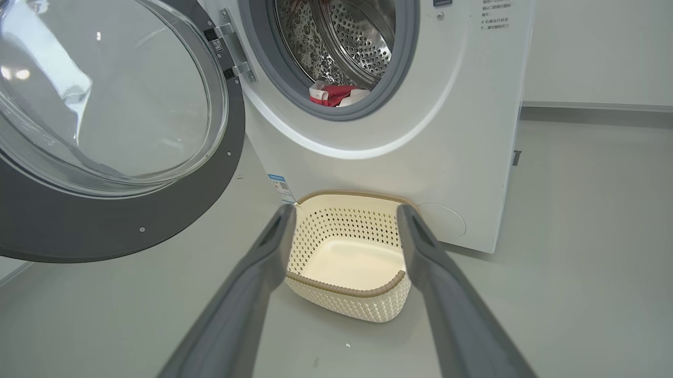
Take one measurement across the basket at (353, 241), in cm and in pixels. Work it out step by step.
Real span ≈ 21.5 cm
Opposite edges: (343, 313), (360, 192)
Span in pixels = √((360 − 343)² + (313 − 192)²) = 122 px
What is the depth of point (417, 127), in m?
0.365
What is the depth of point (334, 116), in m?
0.449
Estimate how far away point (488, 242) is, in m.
0.425
